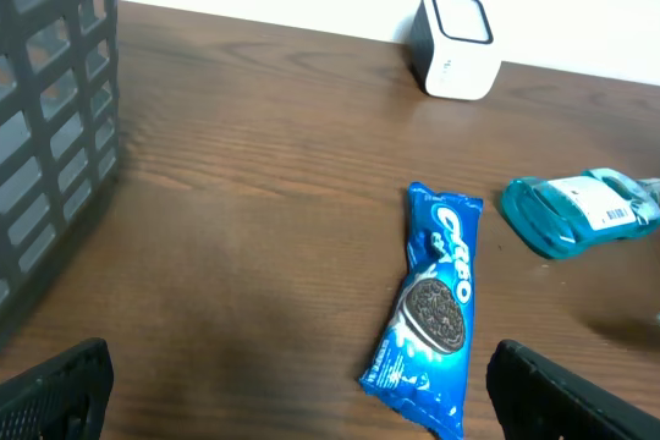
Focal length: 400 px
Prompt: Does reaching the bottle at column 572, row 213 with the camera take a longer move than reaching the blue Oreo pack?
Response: Yes.

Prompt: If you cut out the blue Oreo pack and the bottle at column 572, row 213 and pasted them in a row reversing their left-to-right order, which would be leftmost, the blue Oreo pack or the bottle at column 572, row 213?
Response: The bottle.

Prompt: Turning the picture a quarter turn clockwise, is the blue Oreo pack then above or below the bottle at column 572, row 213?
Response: Above.

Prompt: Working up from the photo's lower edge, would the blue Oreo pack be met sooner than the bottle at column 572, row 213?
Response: Yes.

